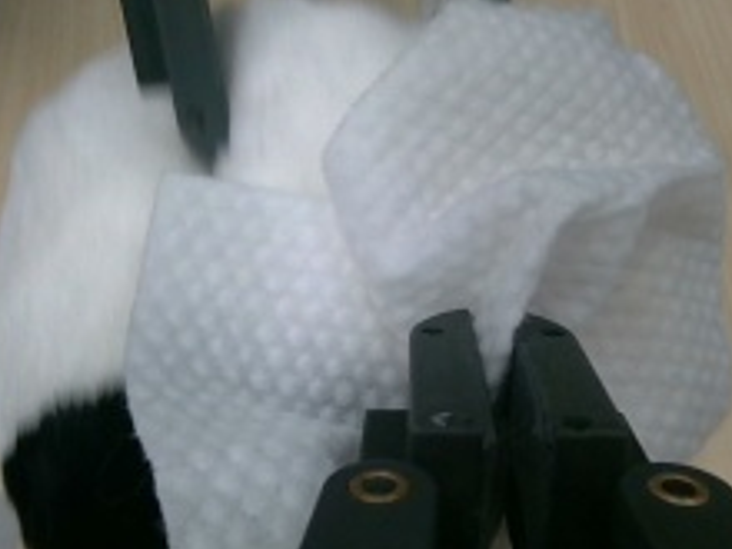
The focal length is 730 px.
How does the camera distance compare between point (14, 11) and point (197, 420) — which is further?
point (14, 11)

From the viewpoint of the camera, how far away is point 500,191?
10.5 centimetres

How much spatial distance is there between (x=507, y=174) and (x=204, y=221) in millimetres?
48

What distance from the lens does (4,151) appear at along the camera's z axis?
27.8cm

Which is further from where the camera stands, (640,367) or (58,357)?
(58,357)

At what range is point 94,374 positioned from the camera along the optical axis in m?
0.14

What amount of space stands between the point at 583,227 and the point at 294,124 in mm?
53

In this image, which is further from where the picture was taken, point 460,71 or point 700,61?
point 700,61

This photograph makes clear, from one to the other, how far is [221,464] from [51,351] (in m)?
0.06

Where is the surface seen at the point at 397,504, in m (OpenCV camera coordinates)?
(0.003, 0.021, 0.066)

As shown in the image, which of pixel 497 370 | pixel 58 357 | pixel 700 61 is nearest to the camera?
pixel 497 370

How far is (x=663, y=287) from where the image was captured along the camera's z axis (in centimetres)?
12.6

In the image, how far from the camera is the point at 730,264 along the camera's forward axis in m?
0.25

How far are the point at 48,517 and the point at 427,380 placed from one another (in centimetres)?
9.5

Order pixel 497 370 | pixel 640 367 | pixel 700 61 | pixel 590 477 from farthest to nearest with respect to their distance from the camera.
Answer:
pixel 700 61 → pixel 640 367 → pixel 497 370 → pixel 590 477

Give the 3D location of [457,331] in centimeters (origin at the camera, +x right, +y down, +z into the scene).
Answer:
(1.3, 0.8, 9.9)

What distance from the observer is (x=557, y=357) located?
9.0cm

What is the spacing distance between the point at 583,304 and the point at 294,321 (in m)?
0.05

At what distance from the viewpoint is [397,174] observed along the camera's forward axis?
11.0cm

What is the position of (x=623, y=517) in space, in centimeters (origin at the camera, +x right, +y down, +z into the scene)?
(2.4, 2.3, 6.5)

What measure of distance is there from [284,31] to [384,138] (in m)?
0.04

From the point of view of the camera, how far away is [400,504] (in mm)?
66

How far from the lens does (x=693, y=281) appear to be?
12.9 cm
